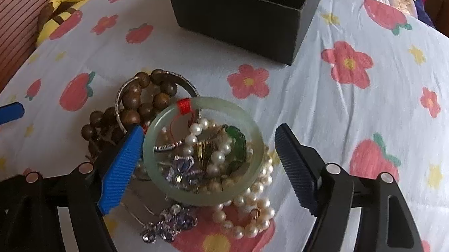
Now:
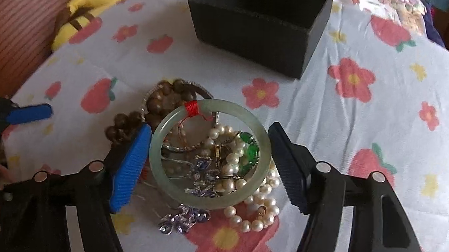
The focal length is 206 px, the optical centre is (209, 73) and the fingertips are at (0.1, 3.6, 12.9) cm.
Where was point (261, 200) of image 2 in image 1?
[254, 201]
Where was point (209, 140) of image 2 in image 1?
[191, 137]
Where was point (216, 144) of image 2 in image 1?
[199, 142]
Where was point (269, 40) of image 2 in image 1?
[256, 22]
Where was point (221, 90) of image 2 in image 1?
[205, 79]
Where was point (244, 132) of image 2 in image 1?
[230, 126]
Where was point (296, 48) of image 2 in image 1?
[286, 30]
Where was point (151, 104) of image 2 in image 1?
[126, 98]
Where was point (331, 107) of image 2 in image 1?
[327, 94]
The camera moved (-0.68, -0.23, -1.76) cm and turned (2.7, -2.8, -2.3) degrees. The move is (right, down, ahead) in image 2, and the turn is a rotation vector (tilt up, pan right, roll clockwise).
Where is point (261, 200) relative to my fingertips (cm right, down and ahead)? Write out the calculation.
Same point in image 1: (254, 201)
Lens distortion: significant, but it mostly cancels in the depth
With the camera's turn undone = (254, 201) rotated by (-2.7, 2.8, 2.3) degrees = (261, 218)
Parallax in y = 218 − 200 = 18 px
Pixels from centre = 218 − 73 = 145 px
Depth = (focal length × move down − pixels from centre × move ahead) ÷ parallax = (206 × (-0.23) − 145 × (-1.76)) ÷ 18 = (-47.38 − (-255.2)) ÷ 18 = 207.82 ÷ 18 = 11.5 cm
Right of the camera ≈ 3.5 cm
Down from the camera ≈ 8.4 cm
Offset = (right, down, depth) − fingertips = (3.5, 8.4, 11.5) − (0.1, 3.6, 12.9) = (3.4, 4.8, -1.4) cm
Would the fingertips close on that exact spot? no
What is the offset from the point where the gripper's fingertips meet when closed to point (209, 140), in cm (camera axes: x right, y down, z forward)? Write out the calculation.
Same point in image 1: (191, 137)
Lens distortion: small
With the camera's turn undone = (191, 137) rotated by (-2.7, 2.8, 2.3) degrees = (198, 147)
Parallax in x = 198 − 209 = -11 px
Pixels from centre = 198 − 209 = -11 px
Depth = (focal length × move right − pixels from centre × move ahead) ÷ parallax = (206 × (-0.68) − (-11) × (-1.76)) ÷ (-11) = (-140.08 − 19.36) ÷ (-11) = -159.44 ÷ (-11) = 14.5 cm
Right of the camera ≈ 0.0 cm
Down from the camera ≈ 4.9 cm
Offset = (right, down, depth) − fingertips = (0.0, 4.9, 14.5) − (0.1, 3.6, 12.9) = (-0.1, 1.3, 1.6) cm
Would the fingertips close on that exact spot? maybe
